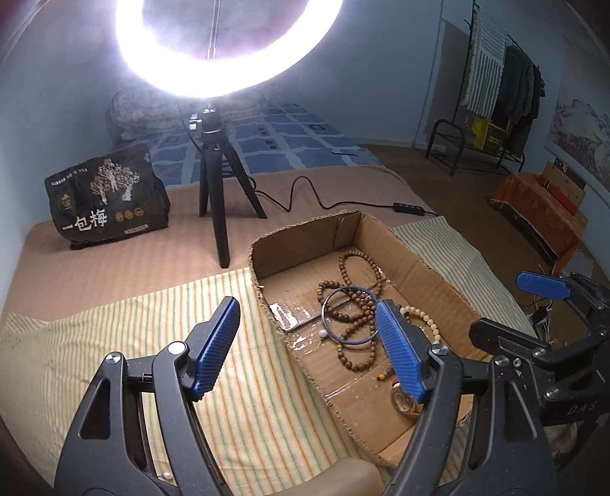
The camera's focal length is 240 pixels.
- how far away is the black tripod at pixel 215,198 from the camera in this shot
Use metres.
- 0.281 m.
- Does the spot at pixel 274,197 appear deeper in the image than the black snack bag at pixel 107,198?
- Yep.
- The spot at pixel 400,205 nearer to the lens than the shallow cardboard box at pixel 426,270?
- Nope.
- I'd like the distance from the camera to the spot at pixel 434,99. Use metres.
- 1.596 m.
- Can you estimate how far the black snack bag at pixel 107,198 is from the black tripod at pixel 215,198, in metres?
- 0.207 m.
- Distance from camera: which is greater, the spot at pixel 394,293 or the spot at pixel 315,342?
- The spot at pixel 394,293.
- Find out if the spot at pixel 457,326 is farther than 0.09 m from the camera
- Yep.
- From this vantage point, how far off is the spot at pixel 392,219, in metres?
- 0.420 m.
